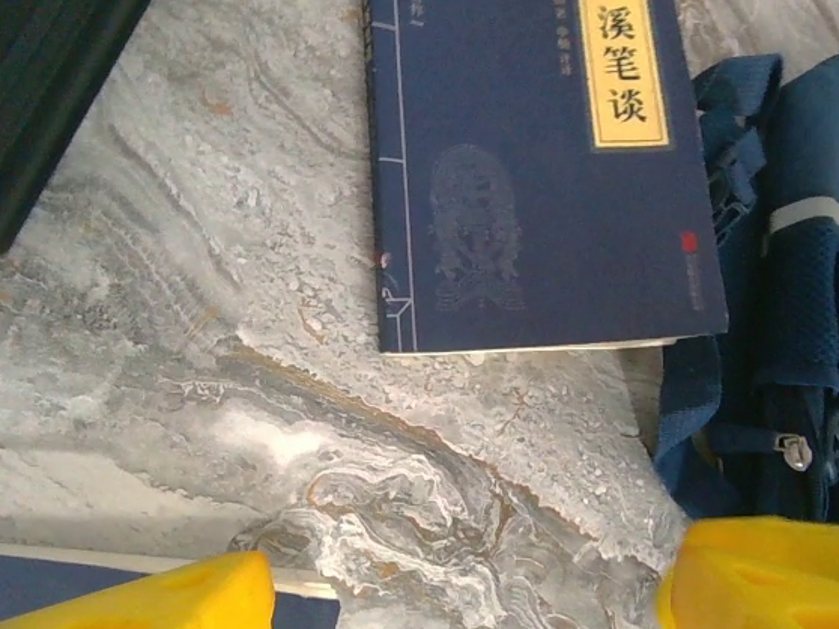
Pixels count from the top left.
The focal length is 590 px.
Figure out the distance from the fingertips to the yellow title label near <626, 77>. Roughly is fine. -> 221 millimeters
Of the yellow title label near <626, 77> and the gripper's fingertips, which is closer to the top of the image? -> the yellow title label near <626, 77>
